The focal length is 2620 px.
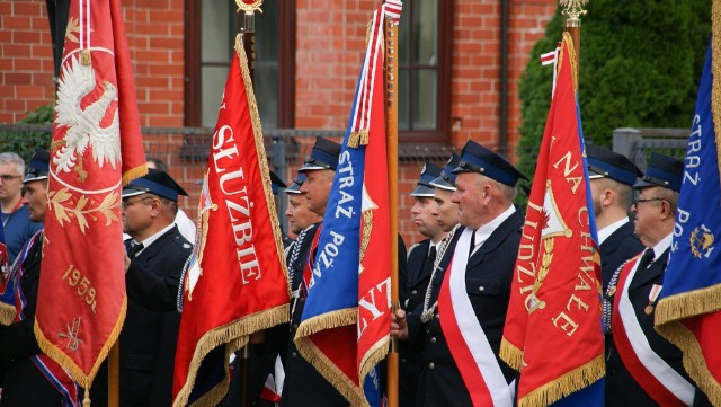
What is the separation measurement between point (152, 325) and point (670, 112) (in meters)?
9.14

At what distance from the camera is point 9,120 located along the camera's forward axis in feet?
81.0

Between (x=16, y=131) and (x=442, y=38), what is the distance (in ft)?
20.7

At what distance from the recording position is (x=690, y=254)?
1085 centimetres

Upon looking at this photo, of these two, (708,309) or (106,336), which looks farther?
(106,336)

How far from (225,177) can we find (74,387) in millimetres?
1718

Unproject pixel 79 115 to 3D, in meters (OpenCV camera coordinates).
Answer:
(-1.43, -0.45, 13.30)

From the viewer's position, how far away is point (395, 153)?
12.8 meters

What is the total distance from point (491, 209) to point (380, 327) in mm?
980

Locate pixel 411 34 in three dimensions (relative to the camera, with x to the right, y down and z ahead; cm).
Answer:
(51, -168, 2611)

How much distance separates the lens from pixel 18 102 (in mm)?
24672

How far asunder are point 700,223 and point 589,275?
923 millimetres

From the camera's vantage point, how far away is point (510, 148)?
79.3ft

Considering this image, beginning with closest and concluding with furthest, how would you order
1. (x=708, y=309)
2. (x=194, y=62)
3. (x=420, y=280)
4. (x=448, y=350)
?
(x=708, y=309), (x=448, y=350), (x=420, y=280), (x=194, y=62)

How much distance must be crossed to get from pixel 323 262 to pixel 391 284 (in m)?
0.40

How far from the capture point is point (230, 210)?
13.3 m

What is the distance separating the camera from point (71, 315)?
43.6 ft

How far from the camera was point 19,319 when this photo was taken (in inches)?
568

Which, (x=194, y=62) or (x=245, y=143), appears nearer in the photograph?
(x=245, y=143)

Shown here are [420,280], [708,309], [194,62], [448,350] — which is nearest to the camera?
[708,309]

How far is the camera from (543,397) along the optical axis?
11539 millimetres

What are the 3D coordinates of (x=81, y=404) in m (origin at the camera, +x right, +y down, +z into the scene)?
(-1.53, 1.10, 14.37)

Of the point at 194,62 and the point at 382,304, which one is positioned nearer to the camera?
the point at 382,304
